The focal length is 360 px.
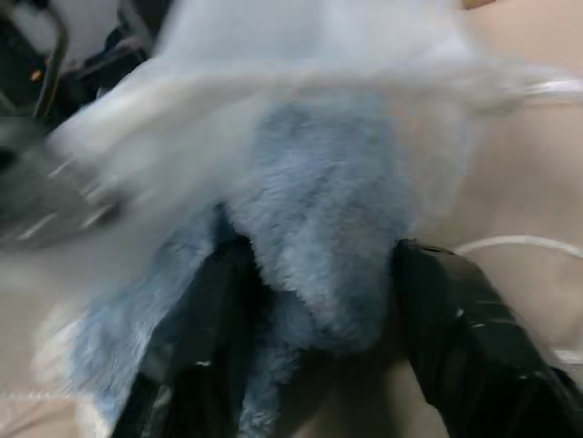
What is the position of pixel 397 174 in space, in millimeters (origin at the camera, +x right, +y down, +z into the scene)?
(26, -10, 84)

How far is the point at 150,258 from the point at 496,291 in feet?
0.270

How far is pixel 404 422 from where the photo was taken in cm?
7.4

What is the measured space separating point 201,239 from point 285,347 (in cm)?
3.3

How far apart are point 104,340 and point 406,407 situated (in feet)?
0.240

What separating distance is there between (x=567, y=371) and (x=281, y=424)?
5.9 centimetres

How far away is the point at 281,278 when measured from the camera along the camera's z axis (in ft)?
0.247

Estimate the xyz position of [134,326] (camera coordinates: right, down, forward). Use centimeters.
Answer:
(-3.9, 2.7, 8.9)

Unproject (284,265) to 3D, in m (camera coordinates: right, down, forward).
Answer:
(-0.001, 0.010, 0.075)

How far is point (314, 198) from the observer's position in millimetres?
75

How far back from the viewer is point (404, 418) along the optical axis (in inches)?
2.92

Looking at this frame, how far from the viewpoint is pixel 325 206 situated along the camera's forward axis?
0.074 metres

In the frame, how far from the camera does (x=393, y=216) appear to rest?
8.4cm

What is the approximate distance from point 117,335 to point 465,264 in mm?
84

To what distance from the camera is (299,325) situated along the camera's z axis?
0.078 metres

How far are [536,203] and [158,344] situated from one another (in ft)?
0.355

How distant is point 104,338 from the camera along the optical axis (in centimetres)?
8.9

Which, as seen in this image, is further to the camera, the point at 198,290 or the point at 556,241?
the point at 556,241

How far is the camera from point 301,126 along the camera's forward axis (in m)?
0.082
